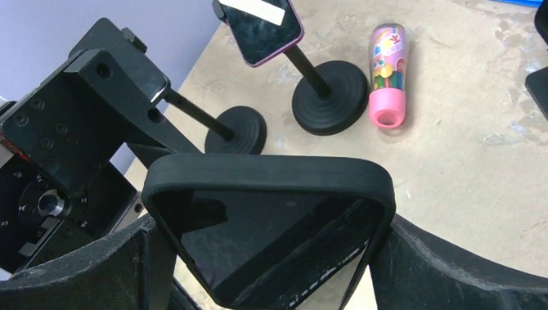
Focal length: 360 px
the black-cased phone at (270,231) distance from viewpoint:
11 cm
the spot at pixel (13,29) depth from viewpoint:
52 cm
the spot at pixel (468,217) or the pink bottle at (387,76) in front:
The spot at pixel (468,217)
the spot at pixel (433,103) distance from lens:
43 cm
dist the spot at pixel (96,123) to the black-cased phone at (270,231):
12 cm
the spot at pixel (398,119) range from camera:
42 cm
